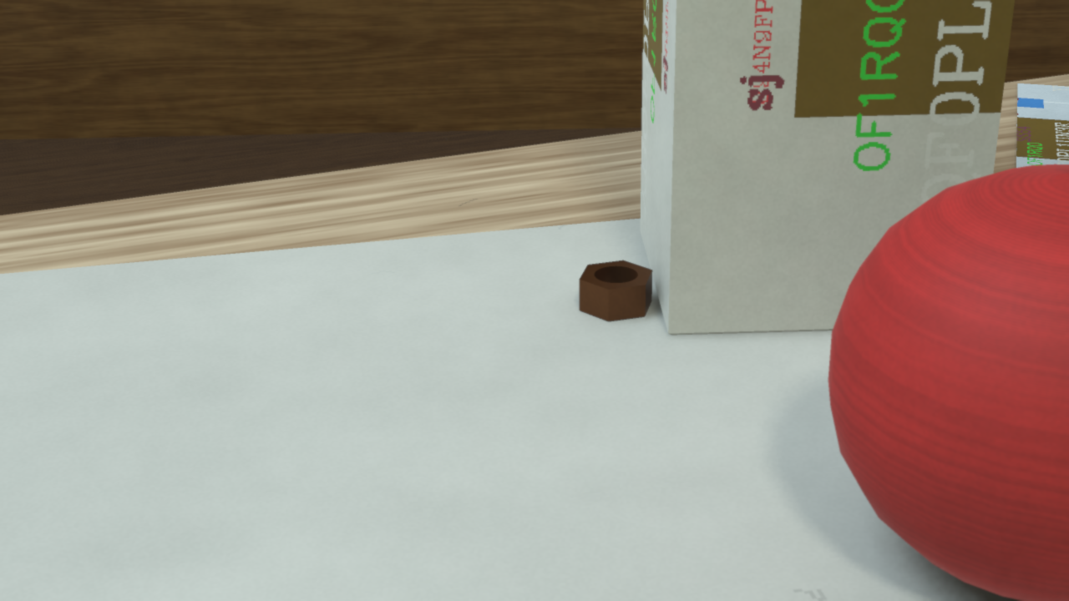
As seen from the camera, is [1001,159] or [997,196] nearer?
[997,196]

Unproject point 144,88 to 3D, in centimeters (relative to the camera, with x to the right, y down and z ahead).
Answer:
(-85.1, -46.2, 302.1)

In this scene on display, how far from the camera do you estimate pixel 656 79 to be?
32.8 centimetres

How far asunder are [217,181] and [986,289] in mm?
2685

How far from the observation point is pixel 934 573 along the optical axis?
23.3 cm

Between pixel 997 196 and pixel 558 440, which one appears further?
pixel 558 440

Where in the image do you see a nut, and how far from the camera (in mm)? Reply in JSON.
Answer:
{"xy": [615, 290], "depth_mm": 324}

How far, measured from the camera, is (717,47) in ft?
0.957

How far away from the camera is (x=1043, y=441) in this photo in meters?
0.191

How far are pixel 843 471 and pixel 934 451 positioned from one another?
6.4cm

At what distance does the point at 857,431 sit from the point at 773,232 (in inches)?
3.96

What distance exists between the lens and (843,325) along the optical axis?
22.2 cm

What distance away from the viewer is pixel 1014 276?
0.196 metres

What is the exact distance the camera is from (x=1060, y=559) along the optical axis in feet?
0.650

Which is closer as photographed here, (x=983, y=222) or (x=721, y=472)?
(x=983, y=222)

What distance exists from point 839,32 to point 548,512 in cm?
12.0

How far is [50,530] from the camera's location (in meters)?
0.250

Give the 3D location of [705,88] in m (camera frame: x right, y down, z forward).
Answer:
(0.036, -0.045, 0.295)
